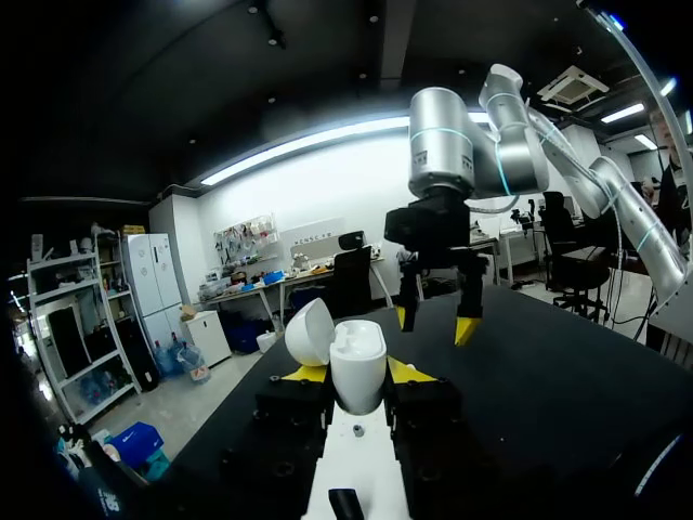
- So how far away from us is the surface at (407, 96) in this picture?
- 2.41 m
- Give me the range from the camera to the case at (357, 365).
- 0.08 m
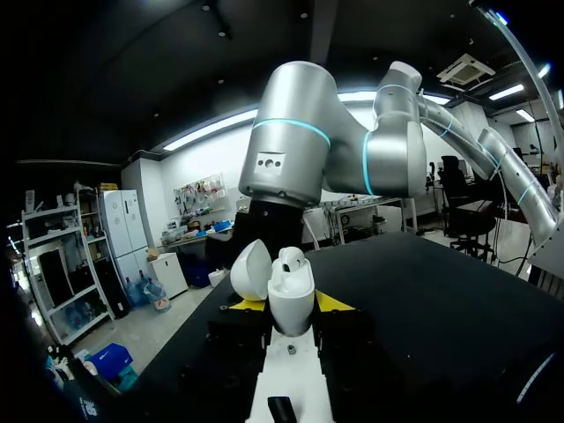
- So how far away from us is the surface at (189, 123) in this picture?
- 2.55 m
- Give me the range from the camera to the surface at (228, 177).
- 3.14 m
